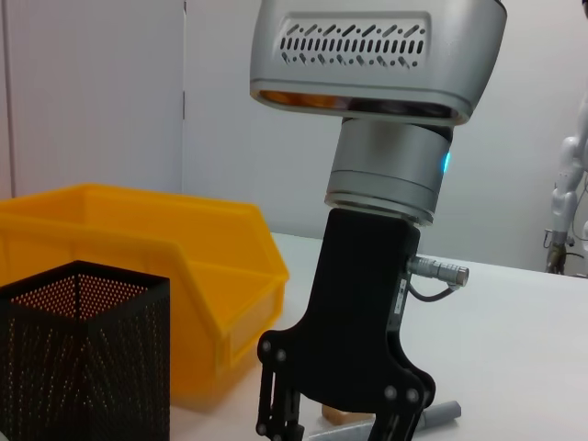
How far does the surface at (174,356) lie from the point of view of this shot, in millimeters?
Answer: 389 millimeters
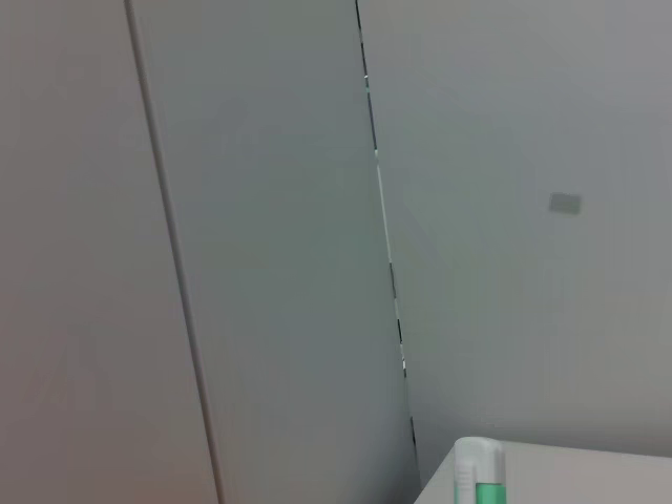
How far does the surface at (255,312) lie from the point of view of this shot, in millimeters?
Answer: 449 millimeters
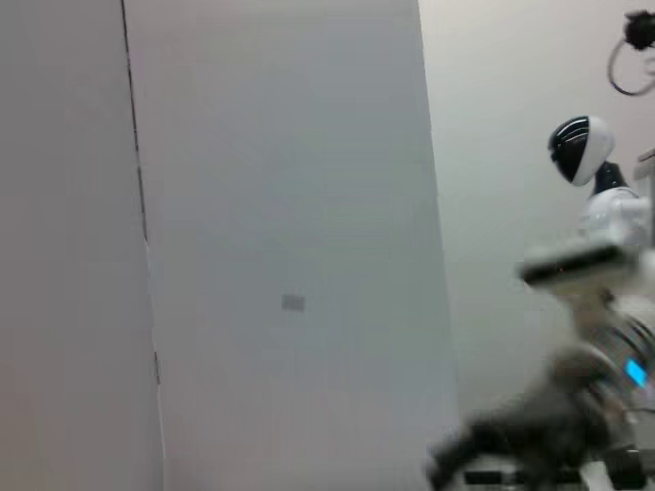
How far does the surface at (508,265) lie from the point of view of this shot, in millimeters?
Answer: 2518 millimeters
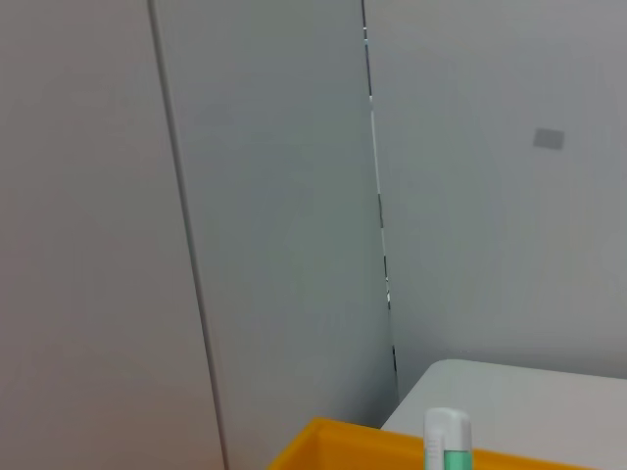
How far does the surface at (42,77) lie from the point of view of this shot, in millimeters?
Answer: 275 millimeters
